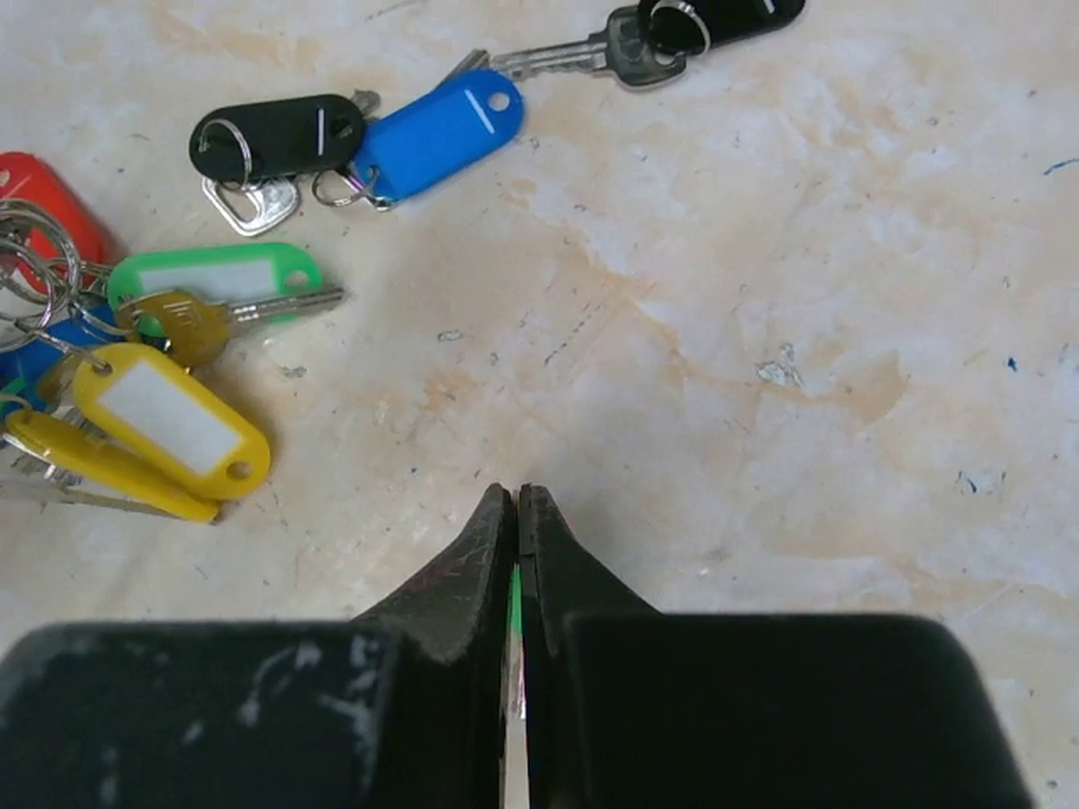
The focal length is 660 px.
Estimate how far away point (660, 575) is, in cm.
17.1
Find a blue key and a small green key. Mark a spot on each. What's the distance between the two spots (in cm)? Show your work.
Blue key: pixel (469, 117), depth ~ 17.7 cm
Small green key: pixel (241, 273), depth ~ 16.4 cm
Gap in the image plane ~ 7.1 cm
Depth gap = 17.7 - 16.4 = 1.3 cm
Straight-line distance = sqrt(gap in the image plane**2 + depth gap**2) = sqrt(7.1**2 + 1.3**2) = 7.2 cm
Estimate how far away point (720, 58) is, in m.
0.182
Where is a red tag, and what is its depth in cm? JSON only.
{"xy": [27, 181], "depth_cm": 17.7}
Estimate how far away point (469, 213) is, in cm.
17.9
